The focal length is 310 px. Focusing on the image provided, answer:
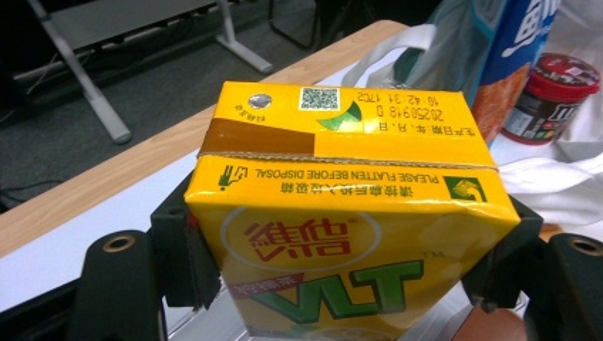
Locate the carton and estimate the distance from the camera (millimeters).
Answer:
(342, 192), 65 millimeters

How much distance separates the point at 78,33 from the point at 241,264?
171.5cm

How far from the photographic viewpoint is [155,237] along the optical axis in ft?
0.227

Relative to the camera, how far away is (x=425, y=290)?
0.283 ft

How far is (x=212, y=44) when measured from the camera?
1805mm

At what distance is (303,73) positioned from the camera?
476 millimetres

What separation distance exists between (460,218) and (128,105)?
1.652 m

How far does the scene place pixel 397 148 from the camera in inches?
2.88

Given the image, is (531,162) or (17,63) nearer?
(531,162)

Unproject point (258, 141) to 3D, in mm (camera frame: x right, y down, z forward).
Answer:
(-10, -7, 74)

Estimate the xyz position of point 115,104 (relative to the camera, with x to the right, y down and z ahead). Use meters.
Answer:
(-0.880, -0.315, 1.455)

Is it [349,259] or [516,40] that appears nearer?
[349,259]

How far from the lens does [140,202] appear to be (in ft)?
0.988

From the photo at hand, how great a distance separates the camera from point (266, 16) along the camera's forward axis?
203.5 cm

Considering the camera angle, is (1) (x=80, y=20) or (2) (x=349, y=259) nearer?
(2) (x=349, y=259)

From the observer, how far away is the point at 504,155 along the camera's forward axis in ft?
1.064

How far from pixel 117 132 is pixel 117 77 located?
20.32 inches

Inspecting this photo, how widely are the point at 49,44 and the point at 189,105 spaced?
805 mm
